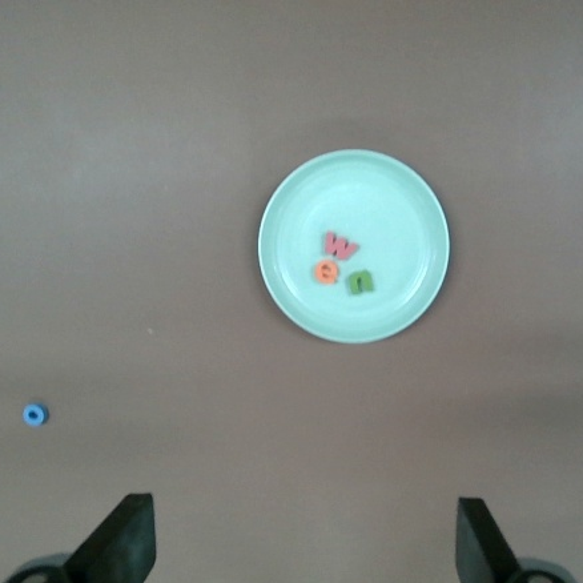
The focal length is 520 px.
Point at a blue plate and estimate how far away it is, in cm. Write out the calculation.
Pixel: (354, 240)
Endpoints: (285, 178), (421, 314)
Apparent span = sqrt((421 - 285)^2 + (314 - 178)^2) = 192 px
Actual span ≈ 19.9 cm
Depth = focal length * actual span / apparent span = 520 * 19.9 / 192 = 53.9 cm
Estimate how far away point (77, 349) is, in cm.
59.0
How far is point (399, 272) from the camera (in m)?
0.556
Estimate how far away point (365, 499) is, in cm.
61.5
